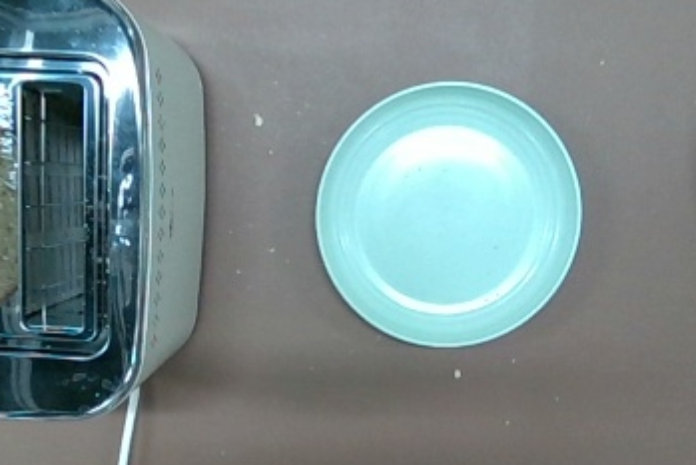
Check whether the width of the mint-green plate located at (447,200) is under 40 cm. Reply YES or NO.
YES
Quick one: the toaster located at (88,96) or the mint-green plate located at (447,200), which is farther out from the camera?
mint-green plate
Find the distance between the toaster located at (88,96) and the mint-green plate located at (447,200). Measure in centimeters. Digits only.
28.6
